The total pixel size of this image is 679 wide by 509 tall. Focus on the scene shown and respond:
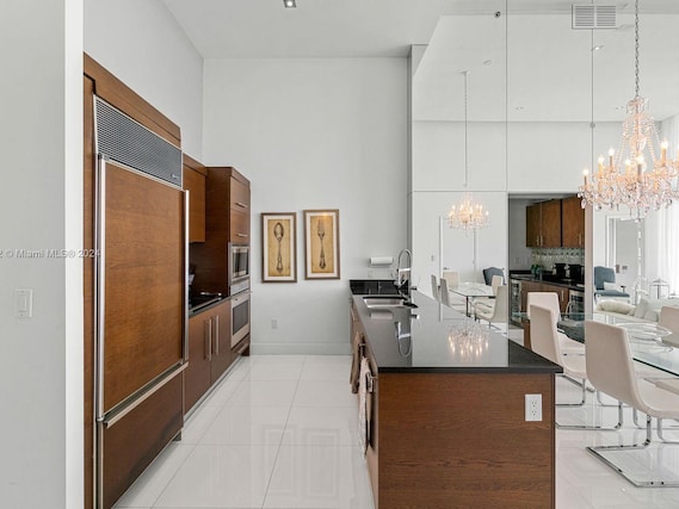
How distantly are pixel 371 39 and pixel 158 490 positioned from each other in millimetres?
4878

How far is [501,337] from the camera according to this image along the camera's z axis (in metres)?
2.40

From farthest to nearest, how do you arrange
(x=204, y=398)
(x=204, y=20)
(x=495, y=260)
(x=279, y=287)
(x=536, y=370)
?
(x=495, y=260) > (x=279, y=287) > (x=204, y=20) > (x=204, y=398) > (x=536, y=370)

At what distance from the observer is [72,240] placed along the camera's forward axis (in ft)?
5.99

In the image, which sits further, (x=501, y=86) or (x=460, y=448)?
(x=501, y=86)

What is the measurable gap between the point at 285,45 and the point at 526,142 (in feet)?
15.2

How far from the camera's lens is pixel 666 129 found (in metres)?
7.53

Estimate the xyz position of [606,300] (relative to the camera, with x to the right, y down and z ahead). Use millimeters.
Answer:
(4001, 697, 6536)

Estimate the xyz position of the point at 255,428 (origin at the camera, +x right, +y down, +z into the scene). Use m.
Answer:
(-0.64, 1.32, 3.25)

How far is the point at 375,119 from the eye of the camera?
5.54m

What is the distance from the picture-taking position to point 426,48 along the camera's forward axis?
5112mm

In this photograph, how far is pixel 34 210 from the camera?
182 cm

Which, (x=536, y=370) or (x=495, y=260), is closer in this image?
(x=536, y=370)

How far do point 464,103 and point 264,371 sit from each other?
4833 millimetres

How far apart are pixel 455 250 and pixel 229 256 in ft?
12.0

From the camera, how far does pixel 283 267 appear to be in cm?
556

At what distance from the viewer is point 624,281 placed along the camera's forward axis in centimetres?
700

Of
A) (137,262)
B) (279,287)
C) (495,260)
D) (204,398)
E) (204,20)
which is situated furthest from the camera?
(495,260)

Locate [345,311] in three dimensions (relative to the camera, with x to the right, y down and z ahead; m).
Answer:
(0.07, 0.74, 5.58)

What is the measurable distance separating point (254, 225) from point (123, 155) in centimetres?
338

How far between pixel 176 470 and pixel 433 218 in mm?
4952

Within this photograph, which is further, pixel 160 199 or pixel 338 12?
pixel 338 12

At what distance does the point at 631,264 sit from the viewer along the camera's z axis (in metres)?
6.92
